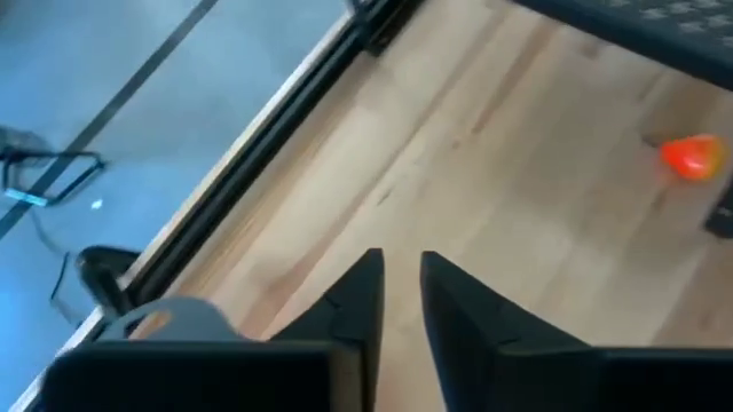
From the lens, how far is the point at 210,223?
331 millimetres

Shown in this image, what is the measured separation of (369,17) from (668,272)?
319mm

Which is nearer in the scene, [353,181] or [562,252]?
[562,252]

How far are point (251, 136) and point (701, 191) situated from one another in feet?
1.180

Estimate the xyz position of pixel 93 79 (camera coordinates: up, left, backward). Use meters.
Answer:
(0.599, 1.274, -1.694)

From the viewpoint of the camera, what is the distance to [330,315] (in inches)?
2.67

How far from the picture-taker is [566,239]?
10.87 inches

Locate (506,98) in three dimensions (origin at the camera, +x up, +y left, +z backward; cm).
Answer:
(9.4, -11.8, -31.6)

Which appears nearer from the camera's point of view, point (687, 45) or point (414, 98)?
point (687, 45)

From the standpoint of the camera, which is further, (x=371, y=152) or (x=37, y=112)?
(x=37, y=112)

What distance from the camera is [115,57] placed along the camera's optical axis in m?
1.708

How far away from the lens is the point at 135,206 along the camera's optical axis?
1.433m

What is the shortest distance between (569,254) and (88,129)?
6.432 ft

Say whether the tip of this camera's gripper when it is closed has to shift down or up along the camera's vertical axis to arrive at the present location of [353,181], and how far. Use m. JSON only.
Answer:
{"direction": "up", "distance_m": 0.043}

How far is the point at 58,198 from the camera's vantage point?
5.007 feet

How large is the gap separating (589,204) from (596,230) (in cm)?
2.1

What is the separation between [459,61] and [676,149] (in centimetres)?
18.0

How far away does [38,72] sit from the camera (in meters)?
1.779

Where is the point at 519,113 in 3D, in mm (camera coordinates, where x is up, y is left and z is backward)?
(80, -126, -310)

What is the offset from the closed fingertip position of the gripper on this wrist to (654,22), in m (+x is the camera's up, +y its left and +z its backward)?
(0.103, -0.119, -0.056)

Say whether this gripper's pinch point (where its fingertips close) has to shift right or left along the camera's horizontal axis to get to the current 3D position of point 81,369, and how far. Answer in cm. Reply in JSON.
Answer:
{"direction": "left", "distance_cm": 3.7}

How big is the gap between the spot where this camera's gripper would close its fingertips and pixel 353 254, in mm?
197

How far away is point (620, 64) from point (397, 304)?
10.62 inches

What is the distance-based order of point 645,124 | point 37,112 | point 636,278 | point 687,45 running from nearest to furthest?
point 687,45 < point 636,278 < point 645,124 < point 37,112

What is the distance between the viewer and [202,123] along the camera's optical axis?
1.498m

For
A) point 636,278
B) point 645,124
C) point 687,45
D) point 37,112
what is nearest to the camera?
point 687,45

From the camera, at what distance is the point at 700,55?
0.159 meters
